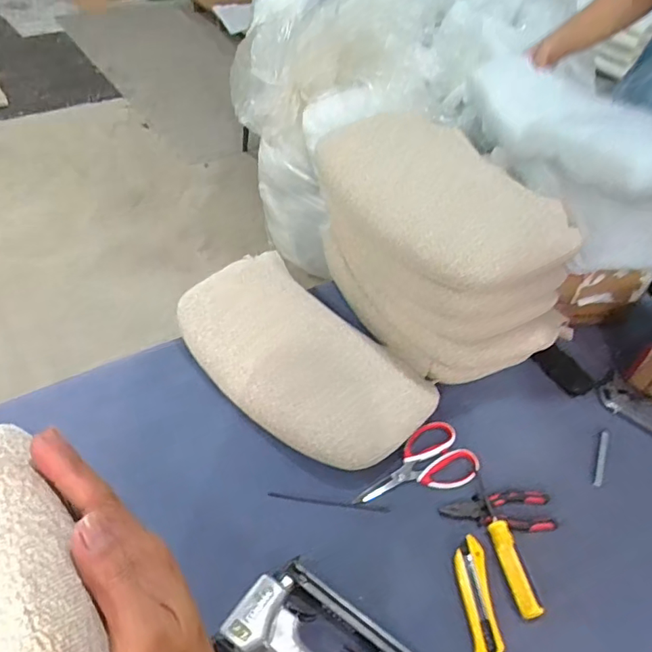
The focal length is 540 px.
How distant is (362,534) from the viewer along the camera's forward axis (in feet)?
2.355

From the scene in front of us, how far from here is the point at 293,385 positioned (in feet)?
2.649

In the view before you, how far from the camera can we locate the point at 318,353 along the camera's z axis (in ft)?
2.791

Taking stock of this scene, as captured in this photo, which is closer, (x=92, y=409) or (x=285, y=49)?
(x=92, y=409)

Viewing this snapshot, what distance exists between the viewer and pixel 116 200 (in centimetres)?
252.5

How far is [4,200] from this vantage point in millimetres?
2487

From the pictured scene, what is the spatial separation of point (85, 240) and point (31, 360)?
72.6 cm

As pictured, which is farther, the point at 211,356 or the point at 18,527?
the point at 211,356

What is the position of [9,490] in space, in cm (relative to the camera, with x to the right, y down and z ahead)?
(-15.7, 8.2, 26.9)

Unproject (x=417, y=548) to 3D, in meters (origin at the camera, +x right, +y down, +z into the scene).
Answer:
(0.118, 0.286, 0.701)

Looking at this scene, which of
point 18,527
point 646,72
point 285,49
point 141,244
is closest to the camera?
point 18,527

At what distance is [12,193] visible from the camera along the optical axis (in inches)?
99.58

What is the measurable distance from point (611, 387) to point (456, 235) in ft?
1.287

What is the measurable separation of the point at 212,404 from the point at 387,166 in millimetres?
465

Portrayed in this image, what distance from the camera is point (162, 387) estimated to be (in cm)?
87.9

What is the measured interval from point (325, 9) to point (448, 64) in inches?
15.37

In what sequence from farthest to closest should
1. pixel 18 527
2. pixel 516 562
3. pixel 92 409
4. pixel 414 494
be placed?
pixel 92 409, pixel 414 494, pixel 516 562, pixel 18 527

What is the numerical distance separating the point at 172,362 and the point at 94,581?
682mm

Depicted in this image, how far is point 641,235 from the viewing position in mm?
898

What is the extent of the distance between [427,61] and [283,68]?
427mm

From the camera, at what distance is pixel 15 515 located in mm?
256

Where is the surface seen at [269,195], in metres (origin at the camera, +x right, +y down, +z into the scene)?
(-0.198, -0.456, 1.905)
